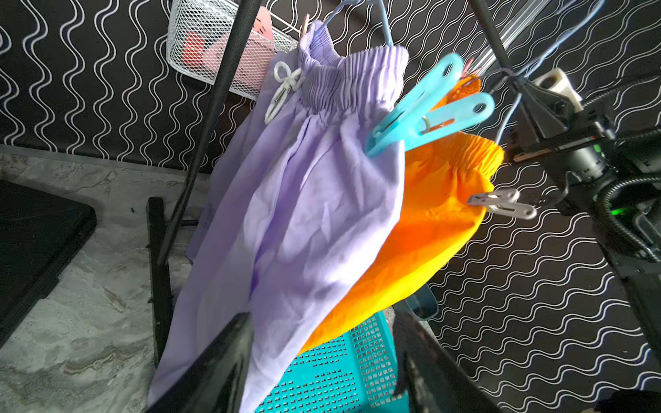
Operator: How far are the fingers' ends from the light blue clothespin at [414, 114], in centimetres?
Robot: 12.2
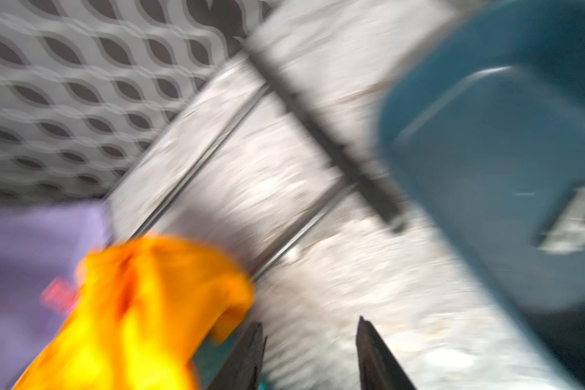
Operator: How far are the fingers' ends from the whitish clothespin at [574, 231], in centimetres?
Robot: 22.8
